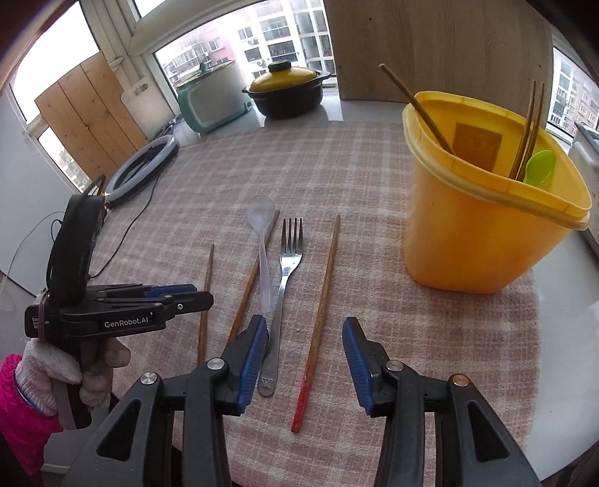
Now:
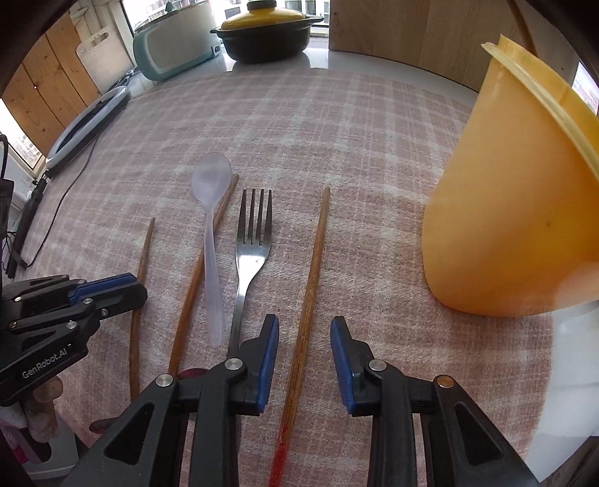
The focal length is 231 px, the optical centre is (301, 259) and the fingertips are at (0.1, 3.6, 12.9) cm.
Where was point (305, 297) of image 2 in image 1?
[324, 283]
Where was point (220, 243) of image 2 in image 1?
[269, 253]
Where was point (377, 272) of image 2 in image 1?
[372, 265]
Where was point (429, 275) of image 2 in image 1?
[407, 264]
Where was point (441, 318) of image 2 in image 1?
[420, 293]
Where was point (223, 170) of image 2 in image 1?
[268, 207]
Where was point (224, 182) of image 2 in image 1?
[270, 215]
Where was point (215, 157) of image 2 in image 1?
[262, 199]
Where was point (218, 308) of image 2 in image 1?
[268, 292]
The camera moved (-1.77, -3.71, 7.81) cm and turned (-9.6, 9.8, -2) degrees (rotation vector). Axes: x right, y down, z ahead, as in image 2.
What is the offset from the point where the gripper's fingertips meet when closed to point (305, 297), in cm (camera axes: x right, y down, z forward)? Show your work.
Match in image 1: (324, 283)
Lens distortion: small
With the camera's turn undone = (324, 283) rotated by (9.6, -9.8, 2) degrees = (284, 244)
Disparity in y = 244 - 297 = -53 px
Pixels from centre = 244 - 259 = -15 px
Depth = (focal length * move down - pixels from centre * move ahead) / disparity = (231 * (-3.71) - (-15) * 7.81) / (-53) = (-857.01 - (-117.15)) / (-53) = -739.86 / (-53) = 14.0 cm
Right of the camera = (x - centre x) * depth / focal length = (305 - 301) * 14.0 / 231 = 0.2 cm
Down from the camera = (y - centre y) * depth / focal length = (297 - 259) * 14.0 / 231 = 2.3 cm
From the fingertips = (right, down, depth) - fingertips = (0.2, 2.3, 14.0) - (0.1, 3.6, 12.9) = (0.1, -1.3, 1.1) cm
Is that point where the fingertips would close? maybe
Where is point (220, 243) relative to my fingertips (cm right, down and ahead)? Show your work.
Match in image 1: (269, 253)
Lens distortion: small
With the camera's turn undone = (269, 253) rotated by (9.6, -9.8, 2) degrees = (227, 211)
Disparity in y = 211 - 243 = -32 px
Pixels from centre = 211 - 259 = -48 px
Depth = (focal length * move down - pixels from centre * move ahead) / disparity = (231 * (-3.71) - (-48) * 7.81) / (-32) = (-857.01 - (-374.88)) / (-32) = -482.13 / (-32) = 15.1 cm
Right of the camera: about -5.5 cm
Down from the camera: about -1.1 cm
From the fingertips = (right, down, depth) - fingertips = (-5.5, -1.1, 15.1) - (0.1, 3.6, 12.9) = (-5.6, -4.7, 2.2) cm
Is that point where the fingertips would close? no
